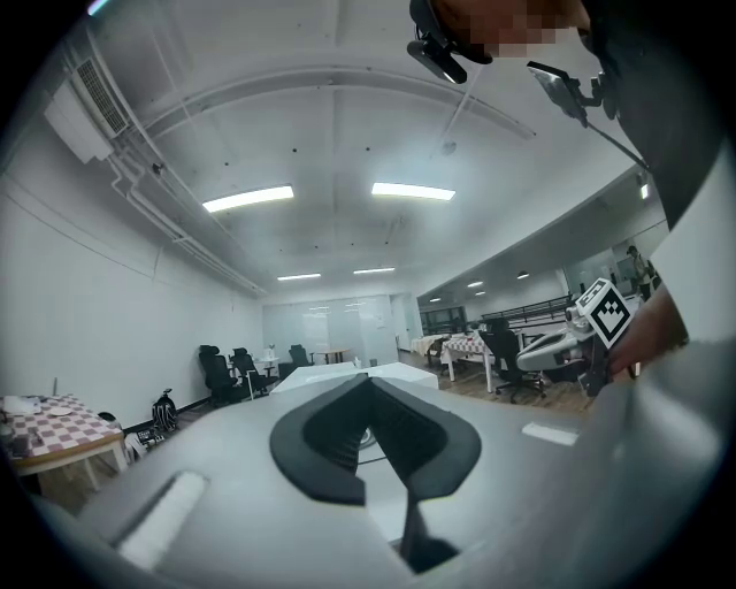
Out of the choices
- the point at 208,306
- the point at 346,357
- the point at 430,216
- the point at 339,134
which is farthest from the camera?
the point at 346,357

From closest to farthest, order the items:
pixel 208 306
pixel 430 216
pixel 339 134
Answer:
pixel 339 134, pixel 208 306, pixel 430 216

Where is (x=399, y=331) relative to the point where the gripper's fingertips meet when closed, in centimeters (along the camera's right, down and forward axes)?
(114.4, 143.0, 621.7)

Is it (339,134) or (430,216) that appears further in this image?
(430,216)

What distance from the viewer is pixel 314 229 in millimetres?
4286

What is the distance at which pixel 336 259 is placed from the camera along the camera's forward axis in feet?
20.725

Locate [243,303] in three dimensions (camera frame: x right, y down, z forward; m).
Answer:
(-3.875, 0.338, 4.686)

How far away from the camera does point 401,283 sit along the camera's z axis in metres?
6.712

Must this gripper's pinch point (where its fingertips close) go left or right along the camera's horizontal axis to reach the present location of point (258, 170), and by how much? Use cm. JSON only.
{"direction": "left", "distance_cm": 184.7}

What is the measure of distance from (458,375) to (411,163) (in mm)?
4288

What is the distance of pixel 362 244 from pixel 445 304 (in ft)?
12.423

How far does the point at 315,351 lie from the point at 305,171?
5.205 meters

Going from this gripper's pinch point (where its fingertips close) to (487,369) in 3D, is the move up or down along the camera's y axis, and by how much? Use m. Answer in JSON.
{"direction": "down", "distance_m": 1.141}

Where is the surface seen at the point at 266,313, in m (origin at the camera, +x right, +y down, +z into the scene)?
(-3.686, 0.768, 5.703)

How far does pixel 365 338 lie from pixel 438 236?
162.46 inches

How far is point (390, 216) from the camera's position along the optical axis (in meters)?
4.224

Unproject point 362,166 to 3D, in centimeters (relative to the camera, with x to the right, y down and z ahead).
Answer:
(-10.2, -219.2, 263.2)

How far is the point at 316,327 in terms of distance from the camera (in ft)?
19.246

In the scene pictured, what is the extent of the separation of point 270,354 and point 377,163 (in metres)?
4.612

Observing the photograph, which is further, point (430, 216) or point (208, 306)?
point (430, 216)

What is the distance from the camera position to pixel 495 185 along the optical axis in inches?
101.07

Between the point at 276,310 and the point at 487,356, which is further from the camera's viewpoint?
the point at 276,310

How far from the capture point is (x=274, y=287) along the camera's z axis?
5981 millimetres

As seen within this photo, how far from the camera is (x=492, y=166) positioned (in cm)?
245.1

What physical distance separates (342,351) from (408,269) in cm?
407.5

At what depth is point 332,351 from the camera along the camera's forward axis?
495.0 cm

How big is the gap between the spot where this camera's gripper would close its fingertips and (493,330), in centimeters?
231.6
